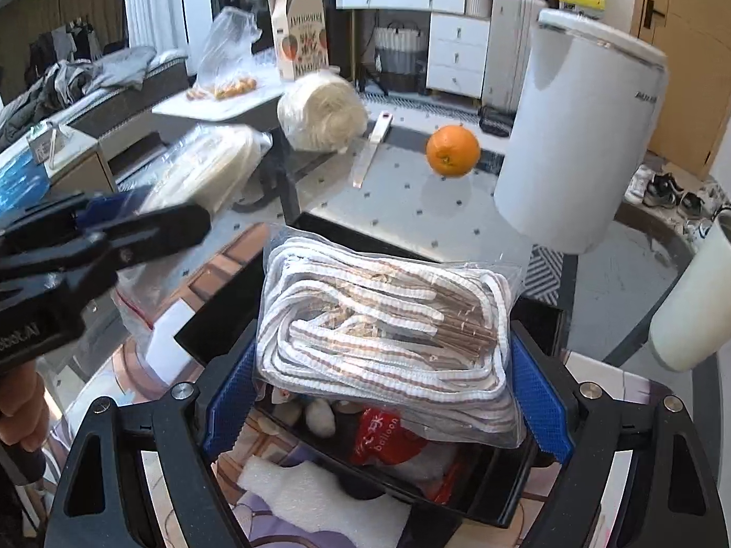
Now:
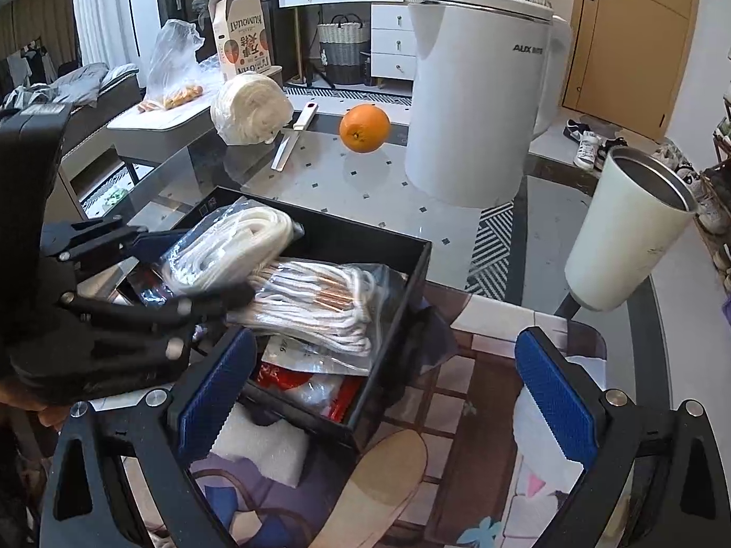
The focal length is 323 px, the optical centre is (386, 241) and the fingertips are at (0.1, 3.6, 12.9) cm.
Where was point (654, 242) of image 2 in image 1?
out of view
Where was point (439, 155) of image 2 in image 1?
[541, 193]
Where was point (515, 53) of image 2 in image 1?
[635, 100]
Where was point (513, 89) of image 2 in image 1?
[627, 136]
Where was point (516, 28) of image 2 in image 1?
[641, 73]
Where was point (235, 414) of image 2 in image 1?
[326, 487]
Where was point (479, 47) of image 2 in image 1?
[601, 85]
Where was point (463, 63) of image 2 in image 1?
[586, 101]
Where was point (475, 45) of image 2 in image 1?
[598, 83]
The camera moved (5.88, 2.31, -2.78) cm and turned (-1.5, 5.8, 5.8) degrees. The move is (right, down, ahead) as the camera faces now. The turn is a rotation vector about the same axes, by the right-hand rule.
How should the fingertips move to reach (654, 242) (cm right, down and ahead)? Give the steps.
Match in image 1: out of view, so can't triangulate
Depth ≈ 16.6 cm
Right of the camera ≈ 18.5 cm
Down from the camera ≈ 0.0 cm
From the fingertips = (right, down, depth) - fingertips = (18.5, 0.0, 16.6) - (0.1, 3.6, 12.9) = (18.4, -3.6, 3.7) cm
Between the fingers? no
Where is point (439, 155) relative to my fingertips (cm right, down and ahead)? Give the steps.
Match in image 1: (541, 193)
Lens distortion: too large to triangulate
Depth ≈ 32.3 cm
Right of the camera ≈ 5.5 cm
Down from the camera ≈ -8.9 cm
From the fingertips = (right, down, depth) - fingertips = (5.5, -8.9, 32.3) - (0.1, 3.6, 12.9) = (5.4, -12.5, 19.4) cm
Between the fingers? no
